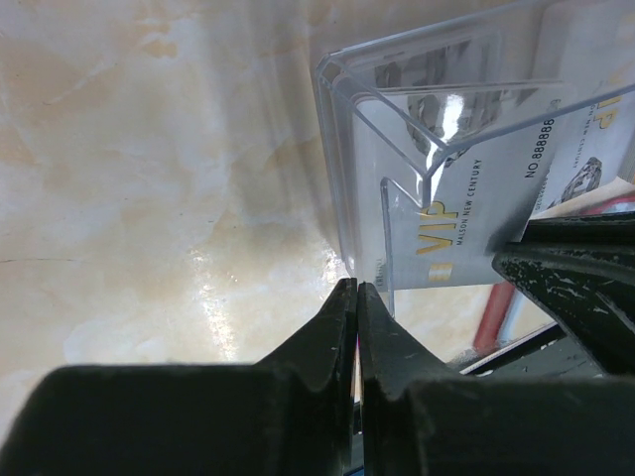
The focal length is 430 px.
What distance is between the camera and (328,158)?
146mm

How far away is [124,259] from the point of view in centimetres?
14.0

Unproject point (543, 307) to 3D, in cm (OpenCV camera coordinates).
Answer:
(7.7, 2.4, 13.9)

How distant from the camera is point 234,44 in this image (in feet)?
0.372

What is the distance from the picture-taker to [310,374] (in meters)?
0.072

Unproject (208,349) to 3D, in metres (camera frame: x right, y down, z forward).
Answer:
(-0.044, 0.046, 0.181)

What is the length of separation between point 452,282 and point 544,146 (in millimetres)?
64

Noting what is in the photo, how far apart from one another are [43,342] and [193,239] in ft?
0.198

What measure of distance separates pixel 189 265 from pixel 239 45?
7.4 cm

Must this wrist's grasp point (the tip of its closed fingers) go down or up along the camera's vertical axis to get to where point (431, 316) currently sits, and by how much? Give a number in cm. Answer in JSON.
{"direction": "down", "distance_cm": 2.5}

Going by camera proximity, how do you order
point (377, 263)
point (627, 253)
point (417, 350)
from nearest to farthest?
1. point (417, 350)
2. point (627, 253)
3. point (377, 263)

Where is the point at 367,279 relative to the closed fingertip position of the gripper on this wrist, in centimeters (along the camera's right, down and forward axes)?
(0.6, -0.3, 1.7)

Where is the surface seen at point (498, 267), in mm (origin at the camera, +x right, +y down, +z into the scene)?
(64, 10, 145)

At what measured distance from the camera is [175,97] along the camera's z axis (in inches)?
4.58

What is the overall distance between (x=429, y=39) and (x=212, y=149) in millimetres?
74

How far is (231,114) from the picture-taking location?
0.408 feet

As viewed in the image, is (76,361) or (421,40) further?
(76,361)

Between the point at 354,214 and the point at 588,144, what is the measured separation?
0.107 metres

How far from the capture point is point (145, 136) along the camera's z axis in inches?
4.71

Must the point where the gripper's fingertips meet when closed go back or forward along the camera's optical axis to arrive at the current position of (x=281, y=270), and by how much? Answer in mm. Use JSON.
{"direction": "forward", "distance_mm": 20}

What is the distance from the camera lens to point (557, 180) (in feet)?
0.581

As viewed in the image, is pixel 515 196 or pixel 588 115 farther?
pixel 588 115

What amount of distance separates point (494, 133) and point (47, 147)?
0.116m

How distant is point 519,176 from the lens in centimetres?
12.1

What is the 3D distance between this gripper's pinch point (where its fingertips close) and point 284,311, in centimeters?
4.7

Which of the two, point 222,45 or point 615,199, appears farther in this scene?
point 615,199

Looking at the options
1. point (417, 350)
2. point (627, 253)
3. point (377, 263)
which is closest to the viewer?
point (417, 350)
